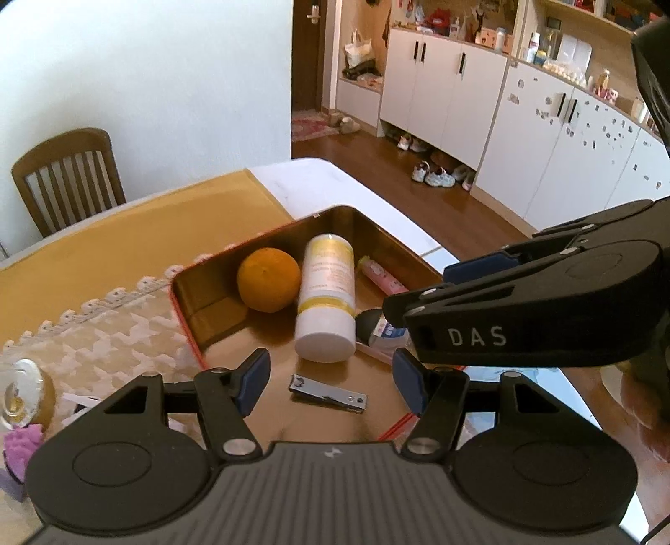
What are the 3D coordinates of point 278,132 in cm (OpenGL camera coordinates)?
(-21.5, 59.2, -115.1)

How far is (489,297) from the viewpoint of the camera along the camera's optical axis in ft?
0.29

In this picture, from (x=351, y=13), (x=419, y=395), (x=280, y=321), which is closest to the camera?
(x=419, y=395)

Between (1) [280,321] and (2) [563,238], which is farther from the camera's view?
(1) [280,321]

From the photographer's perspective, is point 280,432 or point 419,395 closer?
point 419,395

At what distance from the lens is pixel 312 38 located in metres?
2.21

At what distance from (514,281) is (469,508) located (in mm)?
69

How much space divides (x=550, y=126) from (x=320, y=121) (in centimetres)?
195.0

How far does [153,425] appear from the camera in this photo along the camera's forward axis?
61mm

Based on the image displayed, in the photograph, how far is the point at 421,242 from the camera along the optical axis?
366 millimetres

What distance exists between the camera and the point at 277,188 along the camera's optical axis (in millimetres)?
423

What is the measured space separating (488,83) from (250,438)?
1999 mm

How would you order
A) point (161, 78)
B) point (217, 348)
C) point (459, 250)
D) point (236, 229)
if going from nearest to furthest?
1. point (217, 348)
2. point (236, 229)
3. point (161, 78)
4. point (459, 250)

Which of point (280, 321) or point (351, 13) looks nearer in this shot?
point (280, 321)

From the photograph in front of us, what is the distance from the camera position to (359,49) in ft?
7.37

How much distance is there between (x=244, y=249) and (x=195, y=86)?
940 mm

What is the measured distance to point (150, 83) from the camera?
0.74m

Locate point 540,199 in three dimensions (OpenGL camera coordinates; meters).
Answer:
(1.187, 0.454, -1.451)

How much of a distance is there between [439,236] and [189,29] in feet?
4.81

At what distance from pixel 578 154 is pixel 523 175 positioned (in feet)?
1.29

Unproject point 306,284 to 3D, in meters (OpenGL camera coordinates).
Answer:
(-0.019, -0.004, -0.244)

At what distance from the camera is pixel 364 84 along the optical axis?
2.27 metres

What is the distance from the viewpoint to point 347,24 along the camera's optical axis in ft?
6.87
